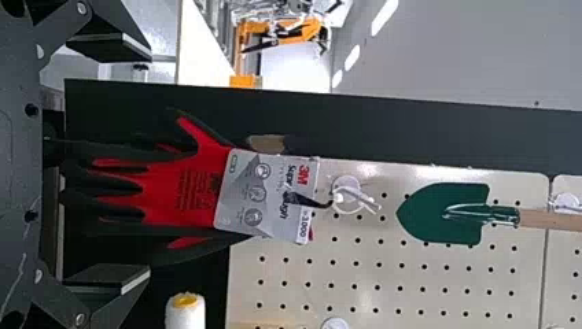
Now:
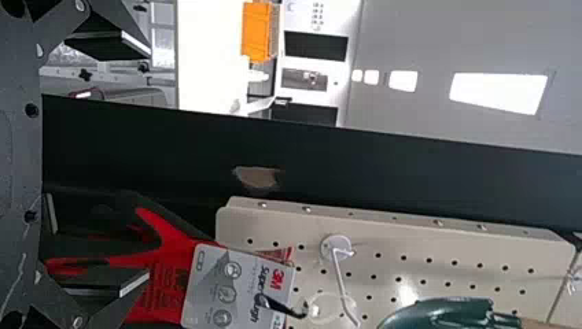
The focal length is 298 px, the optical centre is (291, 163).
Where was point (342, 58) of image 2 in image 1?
hidden
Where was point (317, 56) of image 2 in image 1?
hidden
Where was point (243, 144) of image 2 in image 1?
[256, 114]
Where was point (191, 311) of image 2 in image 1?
[224, 213]
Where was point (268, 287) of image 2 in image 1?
[295, 183]
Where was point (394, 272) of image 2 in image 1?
hidden
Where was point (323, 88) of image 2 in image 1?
hidden
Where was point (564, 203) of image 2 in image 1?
[530, 150]
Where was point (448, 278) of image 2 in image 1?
hidden
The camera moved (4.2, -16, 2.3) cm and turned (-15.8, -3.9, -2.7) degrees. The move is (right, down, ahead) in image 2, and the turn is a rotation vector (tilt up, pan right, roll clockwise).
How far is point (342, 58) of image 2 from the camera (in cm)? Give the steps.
In image 1: hidden, so can't triangulate
Depth by eye ≈ 279.4 cm
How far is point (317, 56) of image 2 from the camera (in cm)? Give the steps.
In image 1: hidden, so can't triangulate
Depth by eye ≈ 281.2 cm
